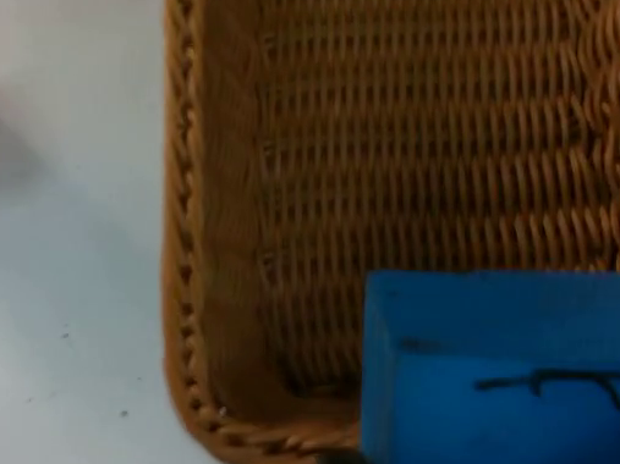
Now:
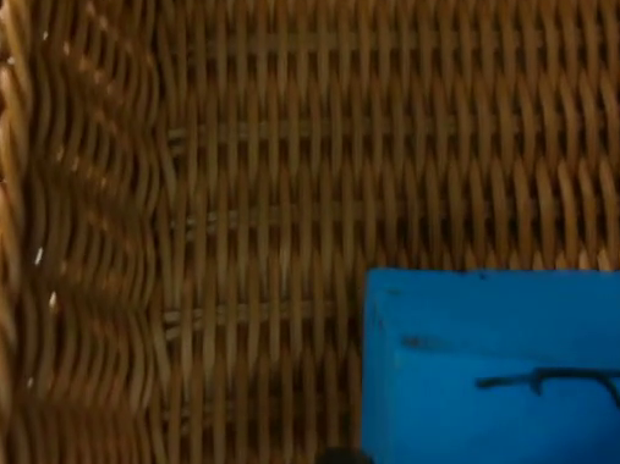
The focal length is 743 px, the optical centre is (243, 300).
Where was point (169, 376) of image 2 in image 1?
[266, 178]
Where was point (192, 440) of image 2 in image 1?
[281, 213]
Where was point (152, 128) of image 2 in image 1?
[253, 29]
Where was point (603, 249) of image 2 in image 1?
[535, 99]
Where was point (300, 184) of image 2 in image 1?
[346, 63]
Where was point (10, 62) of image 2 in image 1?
out of view
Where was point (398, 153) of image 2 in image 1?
[407, 42]
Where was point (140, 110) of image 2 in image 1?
[246, 17]
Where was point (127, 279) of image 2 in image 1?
[242, 117]
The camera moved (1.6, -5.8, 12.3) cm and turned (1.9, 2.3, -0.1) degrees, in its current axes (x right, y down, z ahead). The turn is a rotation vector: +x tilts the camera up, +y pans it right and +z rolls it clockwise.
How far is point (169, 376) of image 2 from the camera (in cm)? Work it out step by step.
In image 1: (266, 178)
Lens distortion: small
With the camera's turn undone = (266, 178) rotated by (-1.9, -2.3, 0.1) degrees = (236, 203)
Disparity in y = 203 − 376 = -173 px
Pixels from centre = 203 − 300 = -97 px
Depth = (focal length × move down − pixels from centre × move ahead) ÷ disparity = (743 × (-5.8) − (-97) × 12.3) ÷ (-173) = (-4309.4 − (-1193.1)) ÷ (-173) = -3116.3 ÷ (-173) = 18.0 cm
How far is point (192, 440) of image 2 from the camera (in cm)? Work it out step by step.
In image 1: (281, 213)
Lens distortion: small
With the camera's turn undone = (281, 213) rotated by (-1.9, -2.3, 0.1) degrees = (251, 238)
Disparity in y = 238 − 440 = -202 px
Pixels from centre = 238 − 300 = -62 px
Depth = (focal length × move down − pixels from centre × move ahead) ÷ disparity = (743 × (-5.8) − (-62) × 12.3) ÷ (-202) = (-4309.4 − (-762.6)) ÷ (-202) = -3546.8 ÷ (-202) = 17.6 cm
